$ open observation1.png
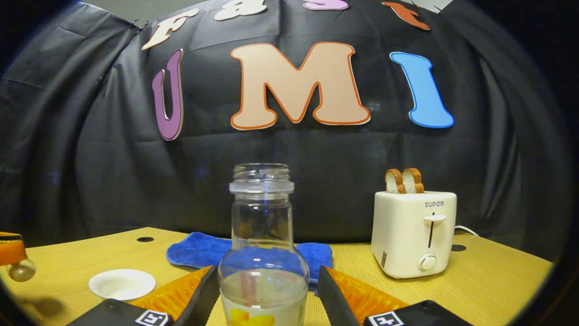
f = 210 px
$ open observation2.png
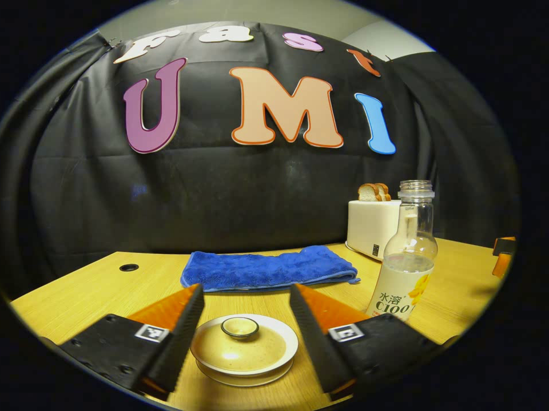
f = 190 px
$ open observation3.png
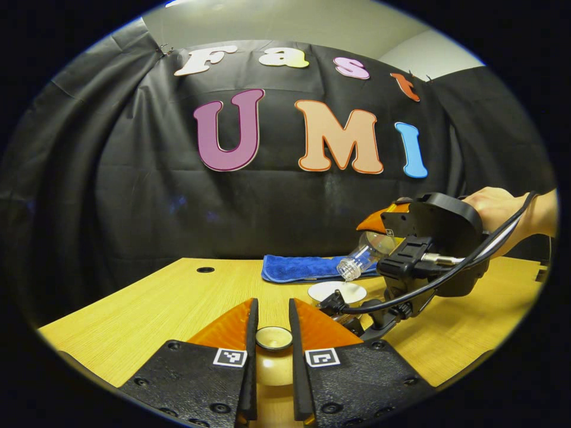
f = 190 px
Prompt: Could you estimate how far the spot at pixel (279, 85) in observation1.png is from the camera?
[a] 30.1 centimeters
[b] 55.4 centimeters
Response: b

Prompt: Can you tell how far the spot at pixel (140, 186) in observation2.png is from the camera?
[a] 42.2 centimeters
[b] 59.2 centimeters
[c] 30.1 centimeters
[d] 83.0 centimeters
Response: a

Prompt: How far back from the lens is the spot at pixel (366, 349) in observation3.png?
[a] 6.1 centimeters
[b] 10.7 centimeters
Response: a

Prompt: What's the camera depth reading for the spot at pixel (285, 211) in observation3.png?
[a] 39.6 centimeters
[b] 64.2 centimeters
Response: b

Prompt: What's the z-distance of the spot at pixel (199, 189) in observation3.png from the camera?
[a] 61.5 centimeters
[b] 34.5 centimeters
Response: a

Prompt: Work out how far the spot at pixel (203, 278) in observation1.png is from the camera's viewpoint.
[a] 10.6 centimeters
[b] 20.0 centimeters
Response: a

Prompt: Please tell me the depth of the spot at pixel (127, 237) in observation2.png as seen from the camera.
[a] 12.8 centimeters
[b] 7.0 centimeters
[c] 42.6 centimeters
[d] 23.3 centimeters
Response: c

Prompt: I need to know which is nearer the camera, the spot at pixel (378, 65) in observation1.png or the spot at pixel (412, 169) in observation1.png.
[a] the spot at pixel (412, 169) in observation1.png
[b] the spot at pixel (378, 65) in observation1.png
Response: a

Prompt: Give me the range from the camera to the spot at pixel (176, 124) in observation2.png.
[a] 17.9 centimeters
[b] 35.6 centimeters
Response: b

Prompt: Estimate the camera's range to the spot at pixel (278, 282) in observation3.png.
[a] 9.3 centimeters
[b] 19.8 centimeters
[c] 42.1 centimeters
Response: c

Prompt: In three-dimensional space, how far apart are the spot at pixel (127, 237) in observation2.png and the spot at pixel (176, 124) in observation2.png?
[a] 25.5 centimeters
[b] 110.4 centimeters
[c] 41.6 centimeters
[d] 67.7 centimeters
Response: c

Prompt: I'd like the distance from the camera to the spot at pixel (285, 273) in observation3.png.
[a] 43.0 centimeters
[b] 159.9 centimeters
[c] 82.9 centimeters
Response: a

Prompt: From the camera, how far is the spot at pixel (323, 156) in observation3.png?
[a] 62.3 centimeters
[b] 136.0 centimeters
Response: a

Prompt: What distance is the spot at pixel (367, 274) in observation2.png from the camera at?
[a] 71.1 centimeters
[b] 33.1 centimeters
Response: b

